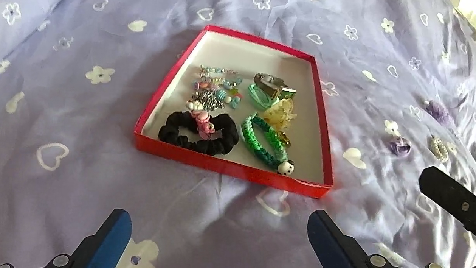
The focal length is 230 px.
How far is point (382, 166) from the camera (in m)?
0.277
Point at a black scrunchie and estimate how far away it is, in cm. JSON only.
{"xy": [180, 119], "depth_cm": 25.9}
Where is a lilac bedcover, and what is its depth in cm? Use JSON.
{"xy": [63, 9], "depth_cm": 38.8}
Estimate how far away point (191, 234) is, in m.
0.193
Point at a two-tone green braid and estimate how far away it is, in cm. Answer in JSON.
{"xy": [262, 154], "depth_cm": 25.2}
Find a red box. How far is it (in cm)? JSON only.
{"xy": [216, 41], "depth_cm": 40.5}
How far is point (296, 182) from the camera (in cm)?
22.1
